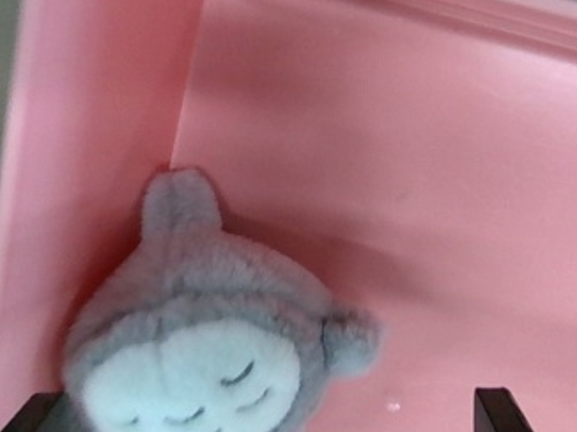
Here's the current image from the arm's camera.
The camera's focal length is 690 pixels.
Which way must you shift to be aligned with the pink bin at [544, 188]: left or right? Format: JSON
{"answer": "right"}

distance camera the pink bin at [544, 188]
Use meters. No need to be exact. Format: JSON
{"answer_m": 0.24}

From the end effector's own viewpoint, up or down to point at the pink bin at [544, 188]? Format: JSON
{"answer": "up"}

